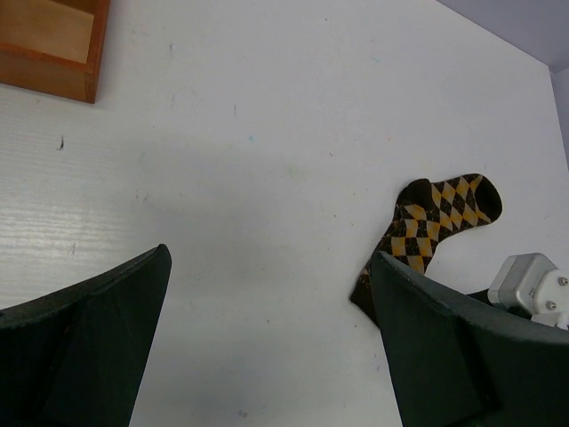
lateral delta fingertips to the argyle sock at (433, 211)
right 8.1 in

